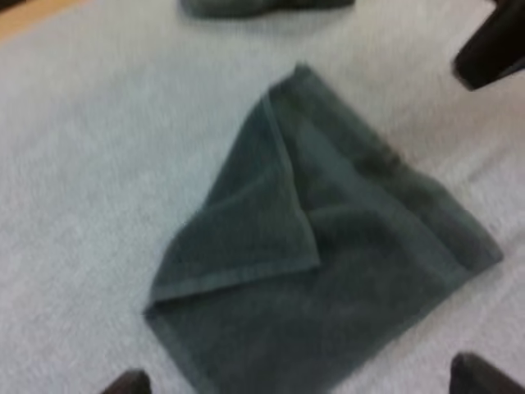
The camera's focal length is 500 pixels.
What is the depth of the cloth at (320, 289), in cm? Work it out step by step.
Real size ≈ 19.9 cm
Edges: (215, 184), (379, 348)
Size in the image = √((379 − 215)² + (348 − 184)²) = 232 px
Depth = focal length × real size / size in the image = 500 × 19.9 / 232 = 42.9 cm
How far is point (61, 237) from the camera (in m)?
0.44
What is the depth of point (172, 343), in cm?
38.2
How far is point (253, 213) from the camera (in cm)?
44.1
